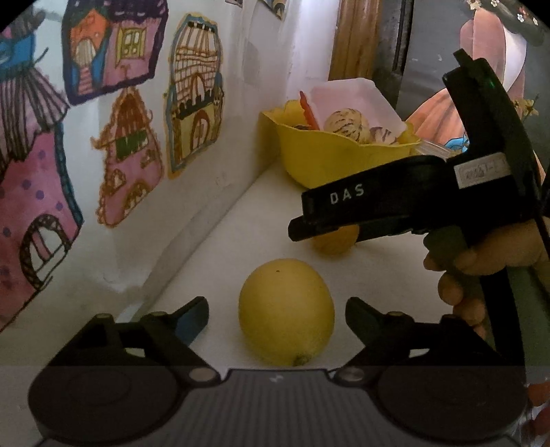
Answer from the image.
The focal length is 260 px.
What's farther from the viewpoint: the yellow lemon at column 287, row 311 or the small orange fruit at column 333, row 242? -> small orange fruit
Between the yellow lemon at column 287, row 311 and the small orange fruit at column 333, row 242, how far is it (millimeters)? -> 114
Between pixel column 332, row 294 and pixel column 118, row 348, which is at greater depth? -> pixel column 332, row 294
